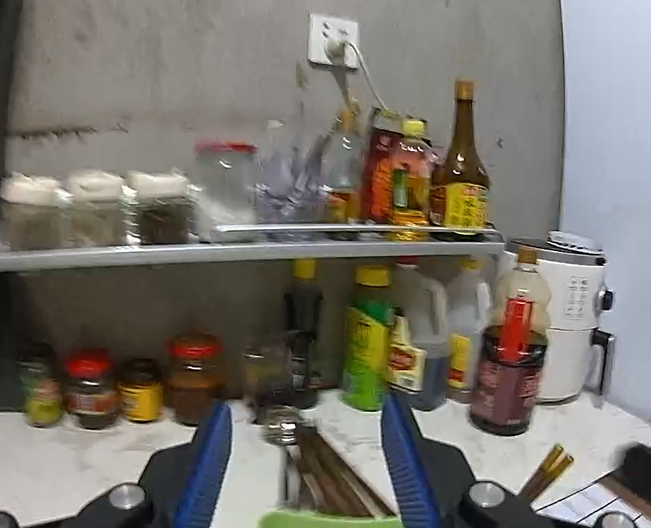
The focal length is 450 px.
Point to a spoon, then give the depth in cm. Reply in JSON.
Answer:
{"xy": [282, 428], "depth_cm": 63.2}

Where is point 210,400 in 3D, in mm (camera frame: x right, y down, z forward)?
(-174, 206, 653)

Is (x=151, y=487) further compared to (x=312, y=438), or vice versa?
(x=312, y=438)

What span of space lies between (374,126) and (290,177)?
177mm

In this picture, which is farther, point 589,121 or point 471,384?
point 589,121

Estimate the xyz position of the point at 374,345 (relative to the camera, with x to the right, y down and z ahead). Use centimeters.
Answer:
(7.9, 13.0, 72.3)

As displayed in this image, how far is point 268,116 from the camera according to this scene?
0.69m

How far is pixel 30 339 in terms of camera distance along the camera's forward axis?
1.991ft

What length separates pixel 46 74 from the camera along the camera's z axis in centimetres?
55.4

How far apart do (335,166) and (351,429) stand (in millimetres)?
405

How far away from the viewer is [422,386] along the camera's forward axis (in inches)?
29.22

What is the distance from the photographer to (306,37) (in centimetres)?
68.9

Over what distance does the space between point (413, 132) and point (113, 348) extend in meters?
0.58

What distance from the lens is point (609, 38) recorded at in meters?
0.74

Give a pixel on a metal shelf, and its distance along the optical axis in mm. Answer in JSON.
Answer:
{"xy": [232, 247], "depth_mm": 572}

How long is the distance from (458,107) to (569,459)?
0.62 m

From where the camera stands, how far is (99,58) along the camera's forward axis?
580mm

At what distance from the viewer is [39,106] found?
0.56 m

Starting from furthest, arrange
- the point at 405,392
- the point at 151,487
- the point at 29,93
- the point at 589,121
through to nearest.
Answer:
the point at 589,121
the point at 405,392
the point at 29,93
the point at 151,487
